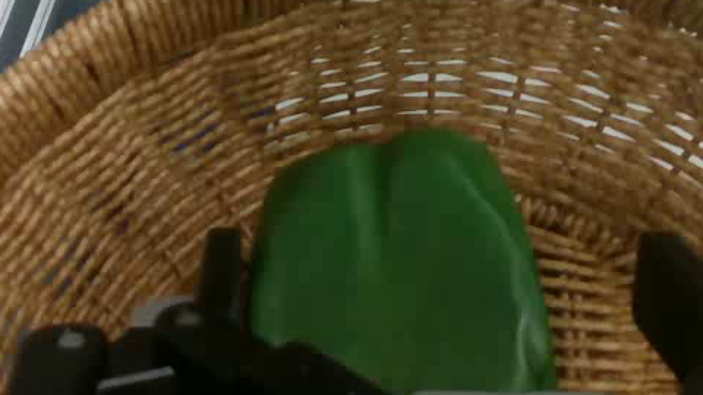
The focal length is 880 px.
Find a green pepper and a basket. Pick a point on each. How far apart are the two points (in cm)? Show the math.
Green pepper: at (396, 265), depth ≈ 17.2 cm
Basket: at (582, 44), depth ≈ 20.9 cm
Gap in the image plane ≈ 6.6 cm
Depth gap = 20.9 - 17.2 = 3.7 cm
Total distance = √(gap in the image plane² + depth gap²) = √(6.6² + 3.7²) = 7.6 cm
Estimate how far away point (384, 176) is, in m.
0.184
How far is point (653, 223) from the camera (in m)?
0.221
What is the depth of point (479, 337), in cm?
16.2
